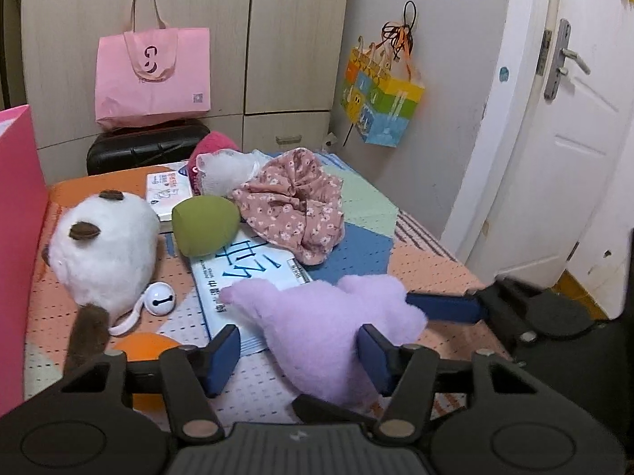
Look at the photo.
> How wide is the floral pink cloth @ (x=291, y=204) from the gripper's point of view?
0.079 m
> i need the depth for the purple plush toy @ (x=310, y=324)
0.156 m
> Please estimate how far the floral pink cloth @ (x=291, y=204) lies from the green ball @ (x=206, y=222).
0.065 m
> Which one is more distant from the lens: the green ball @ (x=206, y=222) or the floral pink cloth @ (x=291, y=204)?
the floral pink cloth
